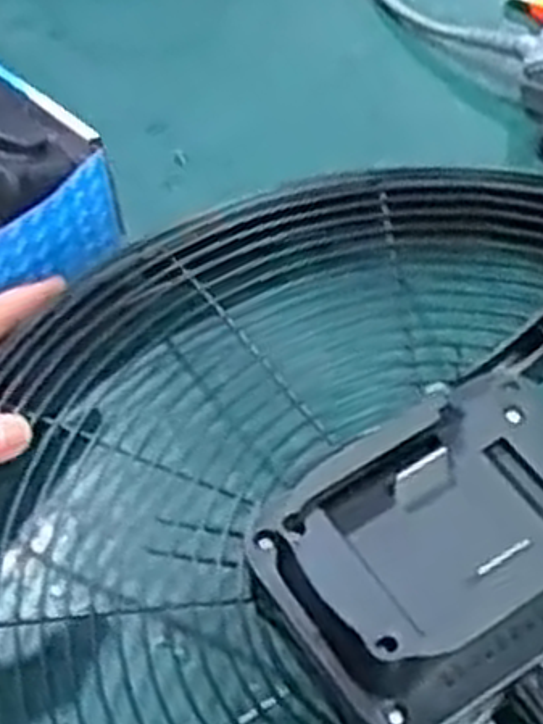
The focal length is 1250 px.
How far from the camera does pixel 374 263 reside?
1.854ft

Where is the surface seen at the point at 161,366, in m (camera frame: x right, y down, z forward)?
(-0.050, 0.002, 0.563)

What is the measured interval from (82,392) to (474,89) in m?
0.267

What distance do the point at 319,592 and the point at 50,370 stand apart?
0.241 metres

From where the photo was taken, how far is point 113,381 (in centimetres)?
56.3

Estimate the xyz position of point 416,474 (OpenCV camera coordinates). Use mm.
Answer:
(46, 36, 395)

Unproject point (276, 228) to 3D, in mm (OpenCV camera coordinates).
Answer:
(2, -60, 564)

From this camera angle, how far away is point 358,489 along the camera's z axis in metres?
0.395

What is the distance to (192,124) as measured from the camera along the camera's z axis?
0.642 meters

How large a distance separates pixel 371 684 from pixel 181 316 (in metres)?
0.248

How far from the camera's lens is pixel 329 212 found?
0.560 metres

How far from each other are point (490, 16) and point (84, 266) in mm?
276

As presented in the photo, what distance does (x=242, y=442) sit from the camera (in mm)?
552

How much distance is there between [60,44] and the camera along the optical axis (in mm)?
674

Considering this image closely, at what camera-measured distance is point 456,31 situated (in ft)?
2.231

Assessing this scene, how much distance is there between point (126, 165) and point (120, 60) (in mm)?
76

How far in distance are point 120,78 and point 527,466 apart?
35.4cm

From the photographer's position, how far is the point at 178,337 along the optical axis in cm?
57.1
